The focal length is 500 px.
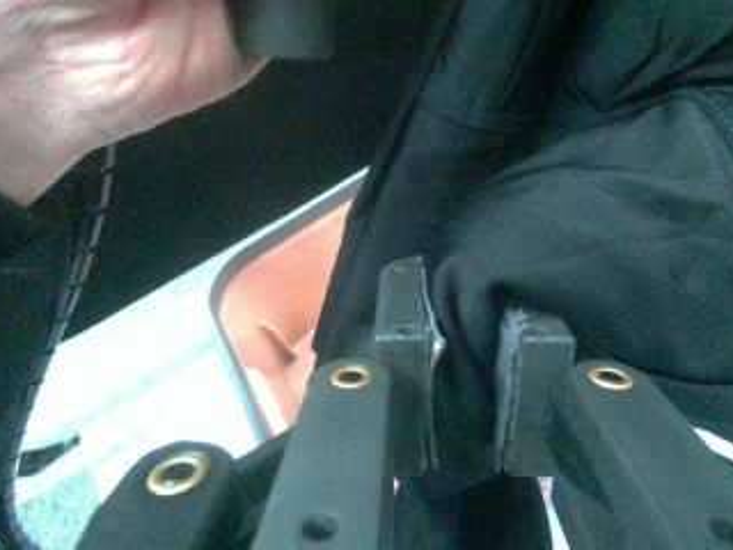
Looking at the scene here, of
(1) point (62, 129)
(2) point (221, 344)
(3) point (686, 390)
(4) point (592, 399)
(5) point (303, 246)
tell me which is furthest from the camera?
(5) point (303, 246)

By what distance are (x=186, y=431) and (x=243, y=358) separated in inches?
37.04

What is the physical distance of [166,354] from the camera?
1210mm

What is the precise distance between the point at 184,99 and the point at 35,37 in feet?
0.10

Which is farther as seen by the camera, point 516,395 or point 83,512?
point 83,512

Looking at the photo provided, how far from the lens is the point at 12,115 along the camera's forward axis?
10.5 cm

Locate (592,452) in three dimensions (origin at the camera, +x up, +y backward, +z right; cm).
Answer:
(-2.2, -6.0, 2.8)

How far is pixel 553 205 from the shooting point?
9.2 cm

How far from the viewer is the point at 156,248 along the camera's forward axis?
46.64 inches

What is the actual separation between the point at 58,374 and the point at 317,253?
1225 millimetres

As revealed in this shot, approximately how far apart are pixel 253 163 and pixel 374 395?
1.11 metres

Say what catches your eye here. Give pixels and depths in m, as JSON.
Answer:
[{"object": "garment", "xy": [651, 250], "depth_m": 0.087}, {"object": "tub", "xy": [271, 303], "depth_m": 0.315}]

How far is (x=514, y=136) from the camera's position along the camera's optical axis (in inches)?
4.67

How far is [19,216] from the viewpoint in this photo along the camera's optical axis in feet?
0.37

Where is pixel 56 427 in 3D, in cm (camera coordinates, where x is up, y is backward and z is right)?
(-35.5, -120.9, -72.0)

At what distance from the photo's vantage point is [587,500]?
0.211 feet

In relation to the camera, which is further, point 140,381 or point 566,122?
point 140,381

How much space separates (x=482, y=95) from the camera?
0.12 m
